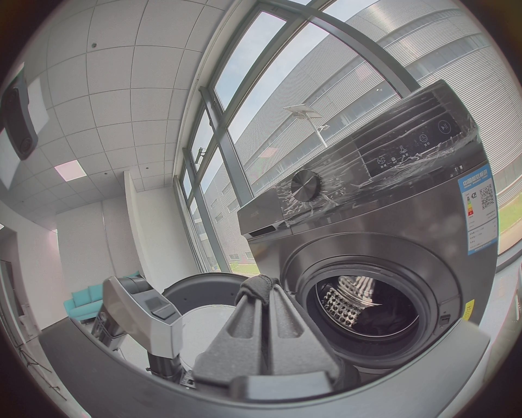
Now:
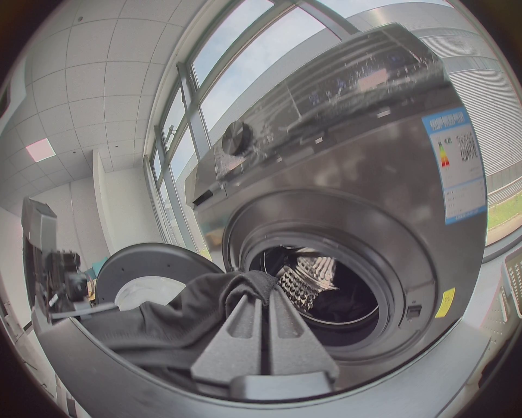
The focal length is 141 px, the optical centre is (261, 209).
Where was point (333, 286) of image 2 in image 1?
[375, 303]
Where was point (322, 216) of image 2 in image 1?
[381, 253]
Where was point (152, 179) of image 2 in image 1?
[182, 197]
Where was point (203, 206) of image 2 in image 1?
[262, 238]
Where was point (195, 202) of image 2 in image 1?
[252, 234]
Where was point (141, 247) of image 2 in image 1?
[203, 277]
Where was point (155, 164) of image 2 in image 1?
[185, 184]
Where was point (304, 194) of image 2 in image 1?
[369, 237]
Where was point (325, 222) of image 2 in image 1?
[383, 257]
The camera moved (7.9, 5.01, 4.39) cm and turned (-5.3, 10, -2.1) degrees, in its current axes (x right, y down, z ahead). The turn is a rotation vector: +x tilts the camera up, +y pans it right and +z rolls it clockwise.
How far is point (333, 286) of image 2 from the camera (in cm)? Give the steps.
In image 1: (375, 303)
Lens distortion: too large to triangulate
Depth by eye ≈ 41.8 cm
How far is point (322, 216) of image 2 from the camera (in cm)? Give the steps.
In image 1: (381, 253)
Lens distortion: too large to triangulate
Depth by eye ≈ 17.5 cm
